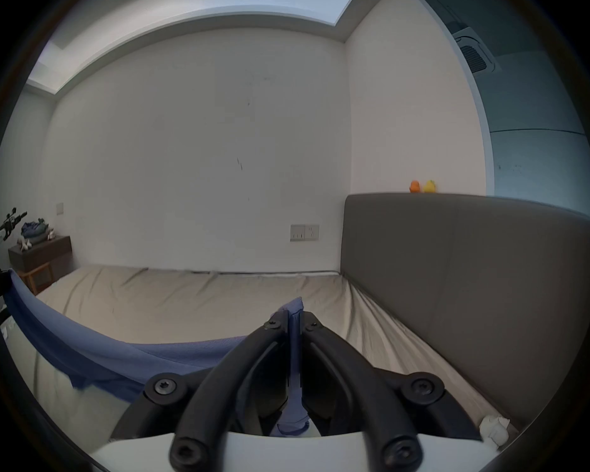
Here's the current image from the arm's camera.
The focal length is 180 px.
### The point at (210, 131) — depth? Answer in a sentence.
As far as I can tell, the point at (210, 131) is 851 millimeters from the camera.

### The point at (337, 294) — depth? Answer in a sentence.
As far as I can tell, the point at (337, 294) is 841 millimeters from the camera.

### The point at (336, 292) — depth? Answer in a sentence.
As far as I can tell, the point at (336, 292) is 862 millimeters from the camera.

